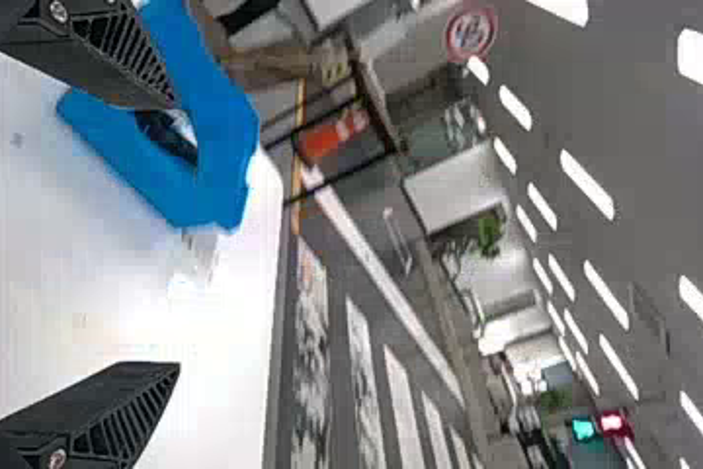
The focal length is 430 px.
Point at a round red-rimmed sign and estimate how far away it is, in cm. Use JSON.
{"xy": [471, 24], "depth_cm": 348.5}
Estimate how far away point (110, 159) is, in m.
0.44
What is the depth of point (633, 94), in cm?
341.8
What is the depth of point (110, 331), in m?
0.37
